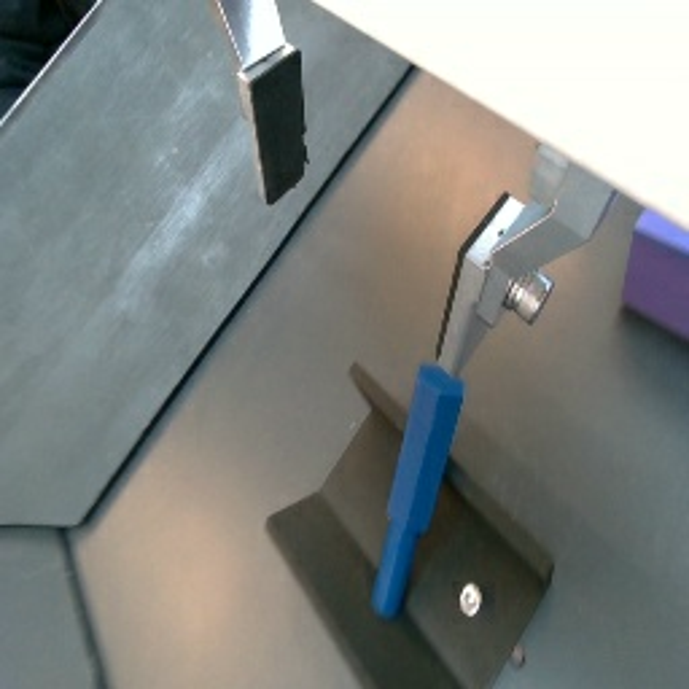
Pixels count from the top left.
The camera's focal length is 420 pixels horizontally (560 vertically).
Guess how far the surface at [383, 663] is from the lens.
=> 0.195 metres
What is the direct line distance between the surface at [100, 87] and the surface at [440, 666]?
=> 0.389 metres
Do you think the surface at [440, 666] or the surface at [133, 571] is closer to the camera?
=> the surface at [440, 666]
